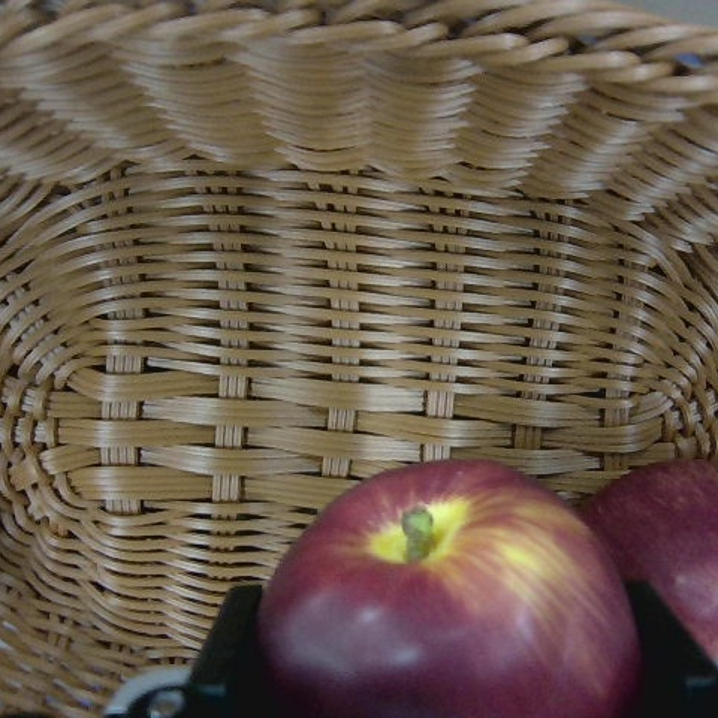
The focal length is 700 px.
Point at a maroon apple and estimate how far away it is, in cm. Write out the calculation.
Location: (446, 591)
Opposite edges: (267, 589), (623, 589)
Apparent size = 623 - 267 = 356 px
Real size ≈ 6.9 cm
Depth = focal length * real size / apparent size = 700 * 6.9 / 356 = 13.6 cm
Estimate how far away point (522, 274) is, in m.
0.21
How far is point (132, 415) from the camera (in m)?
0.21
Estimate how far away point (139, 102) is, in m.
0.17
